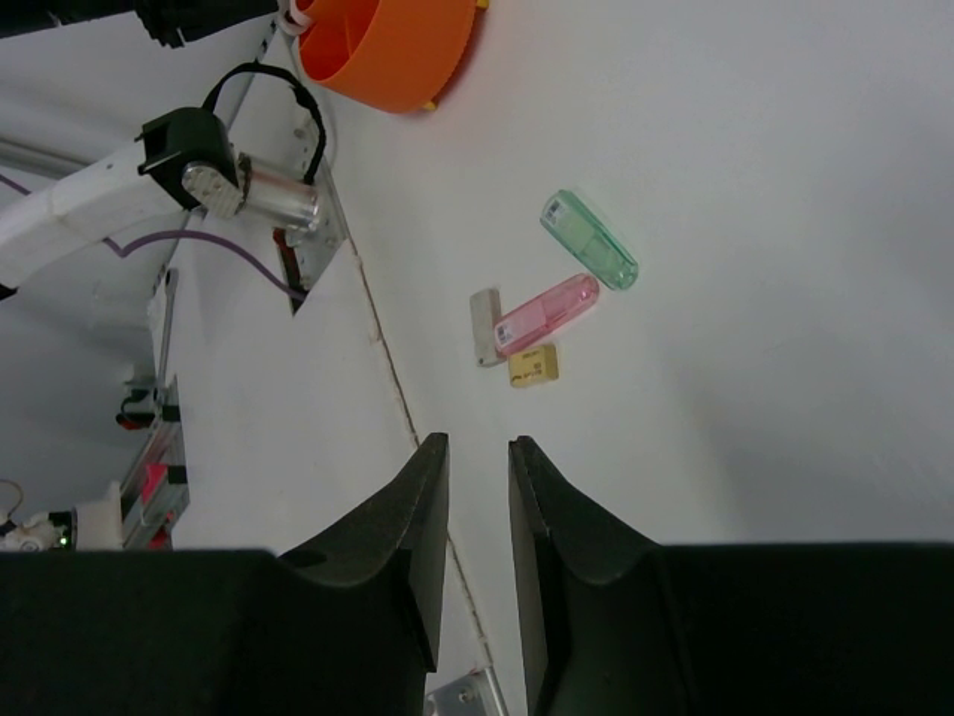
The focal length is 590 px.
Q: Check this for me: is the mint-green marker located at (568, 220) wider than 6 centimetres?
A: No
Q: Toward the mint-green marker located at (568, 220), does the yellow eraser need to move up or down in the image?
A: Up
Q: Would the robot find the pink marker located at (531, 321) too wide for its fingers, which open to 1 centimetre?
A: Yes
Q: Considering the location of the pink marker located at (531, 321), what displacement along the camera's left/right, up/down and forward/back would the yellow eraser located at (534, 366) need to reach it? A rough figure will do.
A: Left by 0 centimetres, then up by 3 centimetres, then forward by 0 centimetres
